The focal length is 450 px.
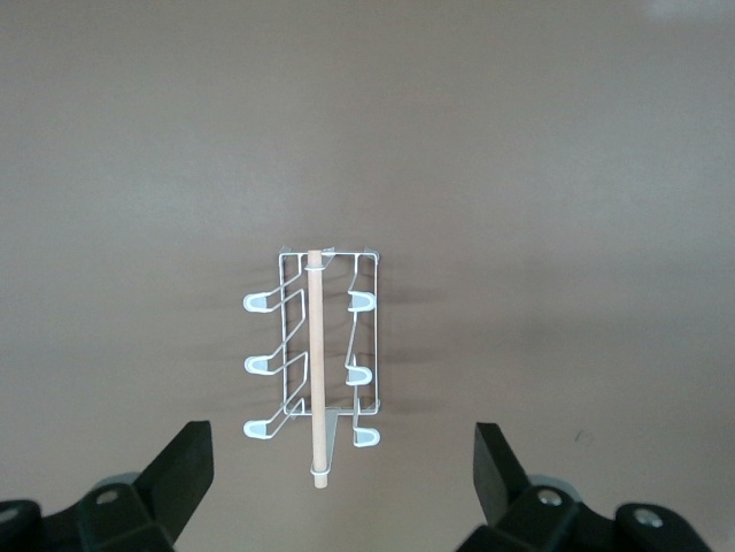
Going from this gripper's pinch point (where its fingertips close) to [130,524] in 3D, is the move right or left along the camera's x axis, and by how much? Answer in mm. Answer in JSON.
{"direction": "left", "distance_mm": 40}

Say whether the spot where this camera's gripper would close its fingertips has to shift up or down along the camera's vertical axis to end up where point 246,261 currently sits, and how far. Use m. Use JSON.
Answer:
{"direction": "up", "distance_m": 0.089}

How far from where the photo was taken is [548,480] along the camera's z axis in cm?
65.6

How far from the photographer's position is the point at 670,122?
1.938 ft

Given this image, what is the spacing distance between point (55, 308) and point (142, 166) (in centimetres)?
23.6

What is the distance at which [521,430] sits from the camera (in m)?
0.645

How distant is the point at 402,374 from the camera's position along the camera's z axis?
63.3 centimetres

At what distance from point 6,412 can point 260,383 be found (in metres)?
0.368

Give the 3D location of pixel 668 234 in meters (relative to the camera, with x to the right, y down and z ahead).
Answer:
(0.412, -0.065, 0.610)

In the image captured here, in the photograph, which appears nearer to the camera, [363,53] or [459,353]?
[363,53]

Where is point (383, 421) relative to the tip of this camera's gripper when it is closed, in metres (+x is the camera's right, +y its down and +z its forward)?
(0.027, 0.140, 0.478)

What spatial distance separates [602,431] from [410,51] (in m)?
0.597

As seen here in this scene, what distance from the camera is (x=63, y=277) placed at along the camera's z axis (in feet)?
2.003

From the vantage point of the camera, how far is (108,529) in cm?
9.2

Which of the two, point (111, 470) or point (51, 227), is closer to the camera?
point (51, 227)

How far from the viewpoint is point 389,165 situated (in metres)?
0.595

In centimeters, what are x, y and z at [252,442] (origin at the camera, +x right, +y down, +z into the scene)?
(-17.3, 23.4, 64.5)

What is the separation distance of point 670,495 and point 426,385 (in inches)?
15.99

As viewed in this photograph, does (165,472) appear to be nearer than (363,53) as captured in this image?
Yes

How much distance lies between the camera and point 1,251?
1.984ft

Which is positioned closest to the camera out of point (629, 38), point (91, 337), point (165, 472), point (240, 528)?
point (165, 472)

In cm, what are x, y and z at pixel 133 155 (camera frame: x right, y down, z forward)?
(-31.8, -16.7, 59.1)

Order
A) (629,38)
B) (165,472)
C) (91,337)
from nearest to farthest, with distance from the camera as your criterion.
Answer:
1. (165,472)
2. (629,38)
3. (91,337)

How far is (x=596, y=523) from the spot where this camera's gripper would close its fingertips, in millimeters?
88

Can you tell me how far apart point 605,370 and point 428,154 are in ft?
1.301

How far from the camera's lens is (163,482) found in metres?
0.115

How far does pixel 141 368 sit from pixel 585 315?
632 mm
